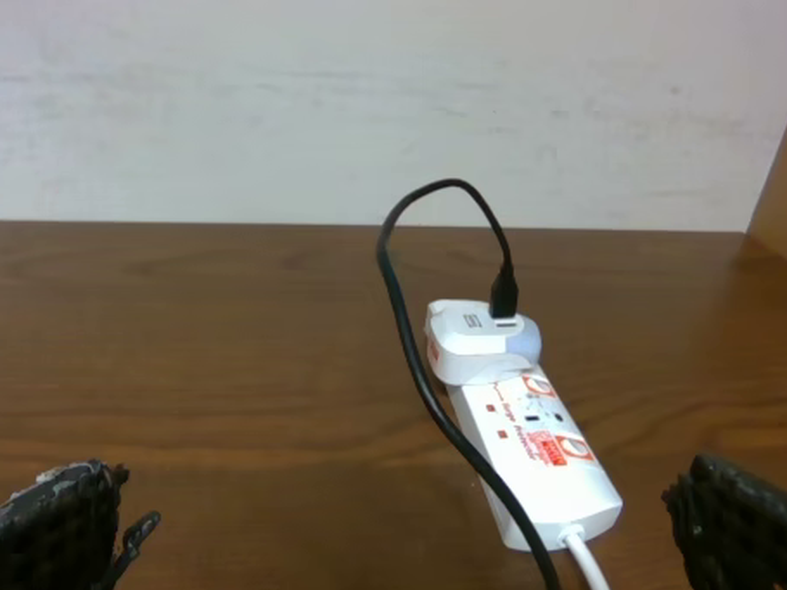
[INFO] left or right from the jaws to the white adapter at (519,426): right
[INFO] remaining stroke from the jaw tips to the white adapter at (519,426): 0.20 m
